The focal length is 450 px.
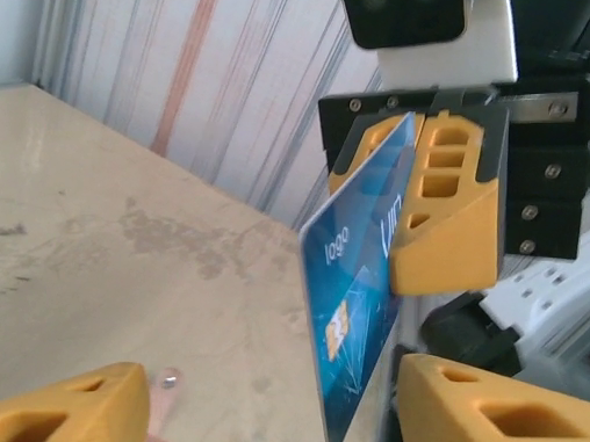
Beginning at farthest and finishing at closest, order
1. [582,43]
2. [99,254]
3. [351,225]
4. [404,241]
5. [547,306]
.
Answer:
[99,254]
[547,306]
[582,43]
[404,241]
[351,225]

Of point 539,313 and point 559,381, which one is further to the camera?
point 559,381

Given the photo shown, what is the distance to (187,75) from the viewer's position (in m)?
0.759

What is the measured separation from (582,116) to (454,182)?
0.217ft

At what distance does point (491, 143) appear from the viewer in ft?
0.471

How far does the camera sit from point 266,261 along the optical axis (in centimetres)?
63.2

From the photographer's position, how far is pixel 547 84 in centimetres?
17.0

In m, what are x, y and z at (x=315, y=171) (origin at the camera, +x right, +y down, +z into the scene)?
(0.033, -0.084, 0.766)

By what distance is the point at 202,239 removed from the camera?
60.7 cm

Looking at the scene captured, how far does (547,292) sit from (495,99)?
31.6cm

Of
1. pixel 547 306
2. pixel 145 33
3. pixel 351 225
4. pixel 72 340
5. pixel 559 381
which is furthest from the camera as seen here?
pixel 145 33

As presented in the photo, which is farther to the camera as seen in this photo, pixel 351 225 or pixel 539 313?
pixel 539 313

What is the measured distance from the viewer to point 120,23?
75.4 cm

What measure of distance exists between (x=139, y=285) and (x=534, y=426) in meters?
0.463

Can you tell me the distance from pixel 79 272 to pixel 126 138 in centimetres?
34.7

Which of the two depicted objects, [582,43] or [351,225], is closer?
[351,225]

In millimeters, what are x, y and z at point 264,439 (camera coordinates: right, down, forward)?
(-28, 193, 402)

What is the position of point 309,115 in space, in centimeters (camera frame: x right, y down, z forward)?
(2.3, -17.2, 73.5)

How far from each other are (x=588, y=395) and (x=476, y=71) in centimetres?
71.9

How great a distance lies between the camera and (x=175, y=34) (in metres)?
0.738

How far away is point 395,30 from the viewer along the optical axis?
0.170 m

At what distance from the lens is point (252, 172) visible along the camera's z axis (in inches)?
31.24

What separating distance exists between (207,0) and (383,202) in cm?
70.3
